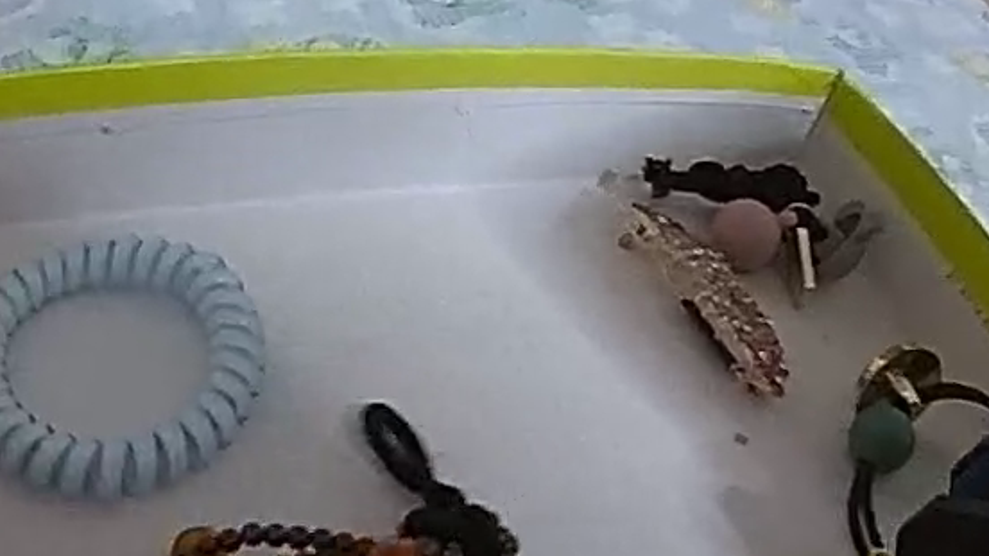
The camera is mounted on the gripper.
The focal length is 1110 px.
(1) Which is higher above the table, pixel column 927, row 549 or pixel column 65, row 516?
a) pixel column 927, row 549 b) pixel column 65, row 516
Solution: a) pixel column 927, row 549
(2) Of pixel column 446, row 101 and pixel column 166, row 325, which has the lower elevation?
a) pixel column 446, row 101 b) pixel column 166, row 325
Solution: b) pixel column 166, row 325
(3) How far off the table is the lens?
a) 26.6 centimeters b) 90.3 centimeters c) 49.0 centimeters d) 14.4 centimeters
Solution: d) 14.4 centimeters
